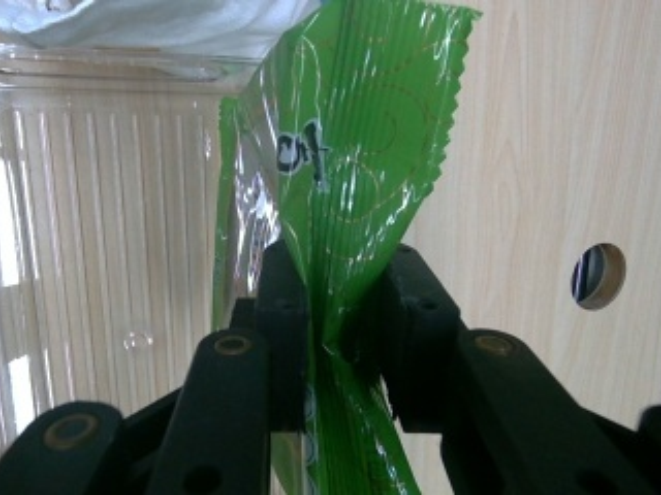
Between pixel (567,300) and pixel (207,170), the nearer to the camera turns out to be pixel (207,170).
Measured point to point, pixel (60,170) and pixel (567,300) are 32.8 cm apart.
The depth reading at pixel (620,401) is 36.8 cm.
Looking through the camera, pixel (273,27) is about 15.6 cm away.
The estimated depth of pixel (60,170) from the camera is 20.6 cm.
